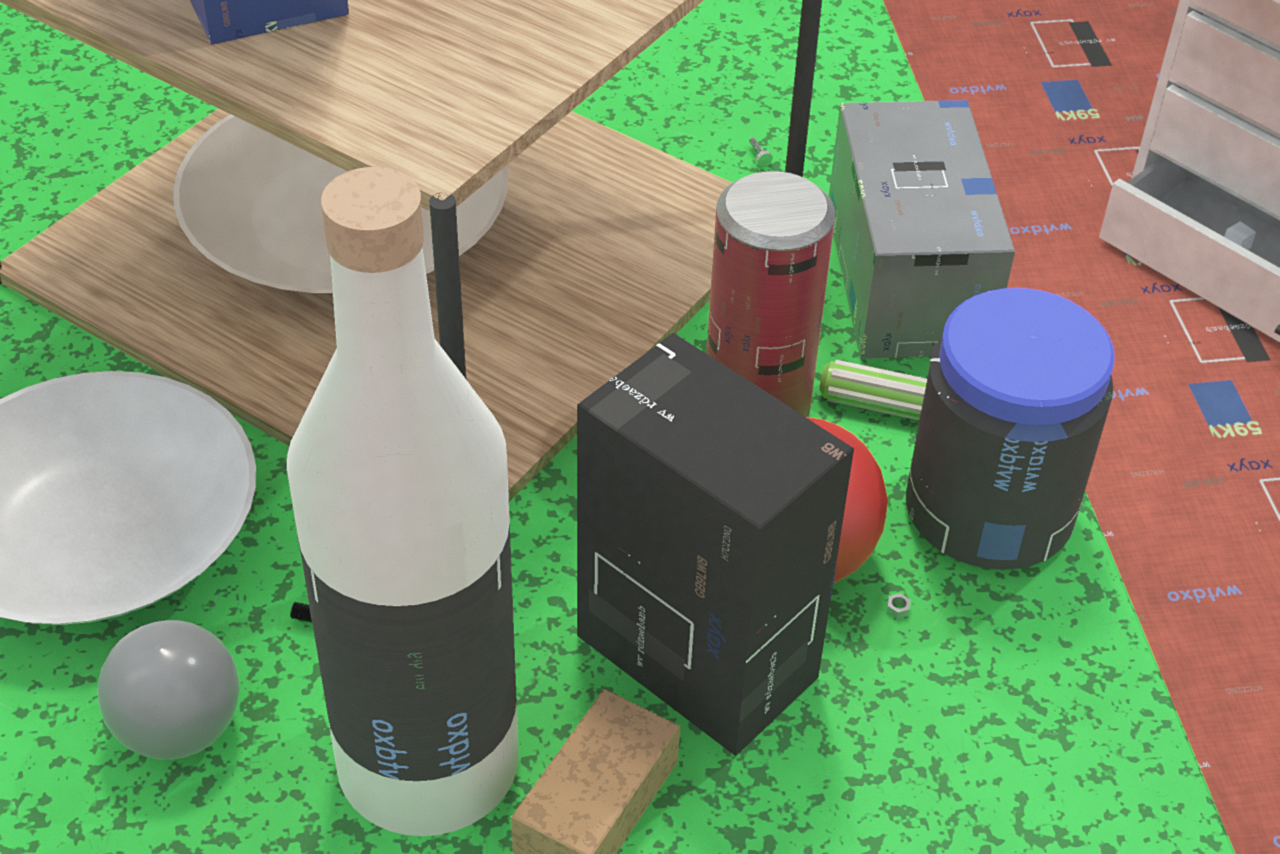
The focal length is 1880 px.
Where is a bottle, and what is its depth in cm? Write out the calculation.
Location: (404, 535)
Endpoints: (293, 506), (507, 496)
Size in the image = sqrt((507 - 293)**2 + (506 - 496)**2) = 214 px
True size ~ 7.3 cm
Depth = focal length * true size / size in the image = 1880 * 7.3 / 214 = 64.1 cm
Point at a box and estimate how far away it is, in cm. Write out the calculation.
Location: (598, 781)
Endpoints: (553, 760), (639, 818)
Size in the image = sqrt((639 - 553)**2 + (818 - 760)**2) = 104 px
True size ~ 4.2 cm
Depth = focal length * true size / size in the image = 1880 * 4.2 / 104 = 75.9 cm
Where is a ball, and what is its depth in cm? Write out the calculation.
Location: (168, 690)
Endpoints: (98, 690), (239, 690)
Size in the image = 239 - 98 = 141 px
True size ~ 5.5 cm
Depth = focal length * true size / size in the image = 1880 * 5.5 / 141 = 73.3 cm
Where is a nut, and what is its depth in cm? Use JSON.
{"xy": [900, 601], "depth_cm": 84.9}
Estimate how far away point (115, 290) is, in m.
0.970
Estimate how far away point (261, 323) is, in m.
0.955
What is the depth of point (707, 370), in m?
0.740
